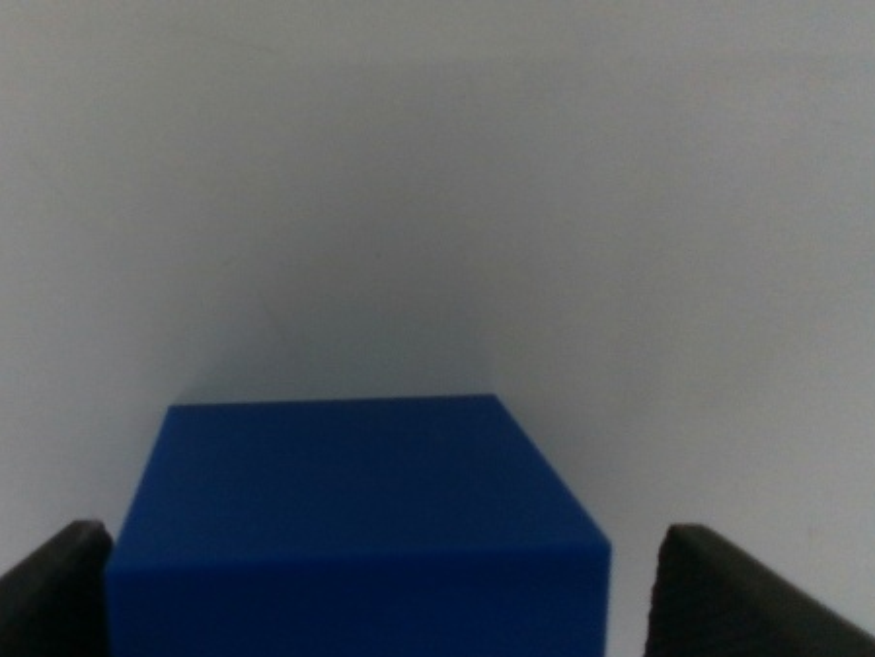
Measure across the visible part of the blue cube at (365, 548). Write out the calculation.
True size ≈ 5.6 cm
Opposite edges: (115, 548), (608, 548)
Apparent size = 608 − 115 = 493 px
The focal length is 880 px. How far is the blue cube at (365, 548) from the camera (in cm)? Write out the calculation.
Depth = focal length × true size ÷ apparent size = 880 × 5.6 ÷ 493 = 10.0 cm
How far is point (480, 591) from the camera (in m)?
0.100
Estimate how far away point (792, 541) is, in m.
0.155
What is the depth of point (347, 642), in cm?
10.0
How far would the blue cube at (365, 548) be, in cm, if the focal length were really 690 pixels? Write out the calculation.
Depth = focal length × true size ÷ apparent size = 690 × 5.6 ÷ 493 = 7.8 cm
